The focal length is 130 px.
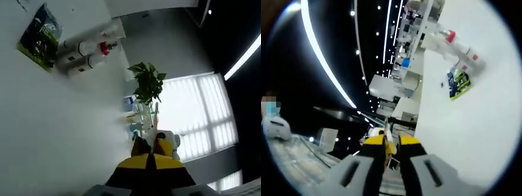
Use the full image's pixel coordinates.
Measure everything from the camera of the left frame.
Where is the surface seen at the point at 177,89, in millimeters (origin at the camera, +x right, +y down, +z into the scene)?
(944, -178, 2464)

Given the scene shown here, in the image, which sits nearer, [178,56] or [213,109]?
[213,109]

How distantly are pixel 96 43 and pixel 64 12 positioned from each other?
210 mm

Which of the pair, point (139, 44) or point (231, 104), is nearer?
point (231, 104)

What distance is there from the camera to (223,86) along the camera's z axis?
7.431 ft

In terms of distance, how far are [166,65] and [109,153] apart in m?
2.45

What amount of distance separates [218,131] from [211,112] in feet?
1.39

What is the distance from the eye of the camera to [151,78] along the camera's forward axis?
105.2 centimetres

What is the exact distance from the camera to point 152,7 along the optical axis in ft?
7.42

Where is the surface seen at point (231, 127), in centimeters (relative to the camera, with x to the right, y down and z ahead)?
(208.9, 65.1, 200.6)

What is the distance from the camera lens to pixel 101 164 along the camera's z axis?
40.3cm

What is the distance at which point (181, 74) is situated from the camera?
248.7 cm

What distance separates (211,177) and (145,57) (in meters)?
3.00

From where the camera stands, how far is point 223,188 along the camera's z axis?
1.66 metres

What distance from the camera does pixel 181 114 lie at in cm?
231.9

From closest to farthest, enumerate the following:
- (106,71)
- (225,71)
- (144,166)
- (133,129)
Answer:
(144,166) → (106,71) → (133,129) → (225,71)

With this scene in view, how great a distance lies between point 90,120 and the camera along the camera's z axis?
0.42 m
